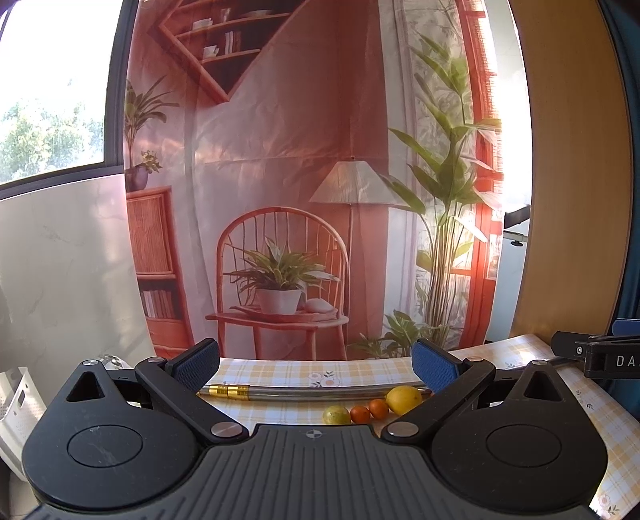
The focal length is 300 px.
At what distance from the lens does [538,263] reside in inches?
25.97

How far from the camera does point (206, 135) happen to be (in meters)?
0.787

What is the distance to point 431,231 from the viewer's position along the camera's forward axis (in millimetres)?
836

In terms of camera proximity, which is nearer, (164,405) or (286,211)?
(164,405)

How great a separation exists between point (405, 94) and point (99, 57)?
1.401m

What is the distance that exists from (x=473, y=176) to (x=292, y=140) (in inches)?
21.41

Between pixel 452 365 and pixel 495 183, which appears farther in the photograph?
pixel 495 183

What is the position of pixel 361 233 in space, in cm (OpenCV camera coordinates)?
(13.7, -10.8, 85.3)

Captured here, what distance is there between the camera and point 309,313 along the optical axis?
93.8cm

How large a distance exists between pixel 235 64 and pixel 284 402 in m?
0.899

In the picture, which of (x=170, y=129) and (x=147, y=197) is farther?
(x=147, y=197)

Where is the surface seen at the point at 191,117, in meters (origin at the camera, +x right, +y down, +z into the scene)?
(-0.373, -0.464, 0.771)

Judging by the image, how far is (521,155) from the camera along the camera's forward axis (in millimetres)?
737

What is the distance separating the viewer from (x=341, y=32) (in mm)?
671

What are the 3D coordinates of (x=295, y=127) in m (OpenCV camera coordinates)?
(-0.052, -0.400, 0.771)

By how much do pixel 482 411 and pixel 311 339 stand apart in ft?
3.029

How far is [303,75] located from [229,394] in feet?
2.703

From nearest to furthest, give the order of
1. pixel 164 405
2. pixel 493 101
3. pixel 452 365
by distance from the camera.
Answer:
pixel 164 405 < pixel 452 365 < pixel 493 101

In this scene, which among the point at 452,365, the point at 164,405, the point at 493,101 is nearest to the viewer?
the point at 164,405

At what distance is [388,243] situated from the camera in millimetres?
858

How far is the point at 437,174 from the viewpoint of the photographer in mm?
784

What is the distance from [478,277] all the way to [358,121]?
60.3 cm

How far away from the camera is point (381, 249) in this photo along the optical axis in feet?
2.839
